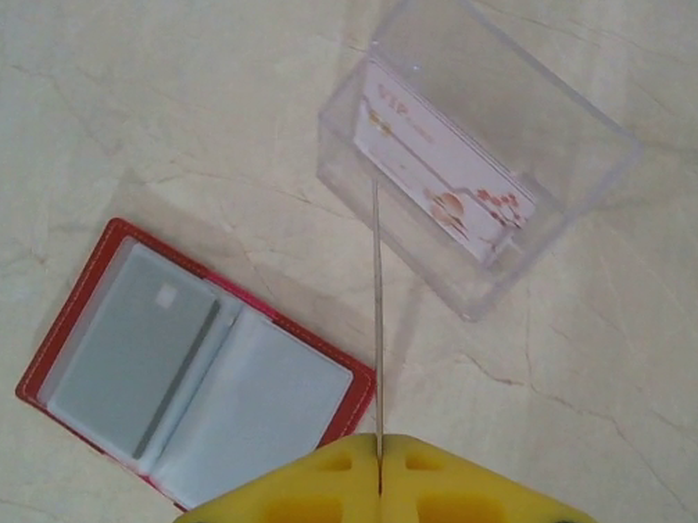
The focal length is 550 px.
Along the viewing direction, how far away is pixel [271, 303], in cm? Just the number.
27

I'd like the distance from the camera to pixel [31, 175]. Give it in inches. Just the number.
12

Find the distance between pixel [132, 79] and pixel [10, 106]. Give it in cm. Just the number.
8

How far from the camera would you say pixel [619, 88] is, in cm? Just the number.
24

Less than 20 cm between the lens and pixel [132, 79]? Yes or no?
no

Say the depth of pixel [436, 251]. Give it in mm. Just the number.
251

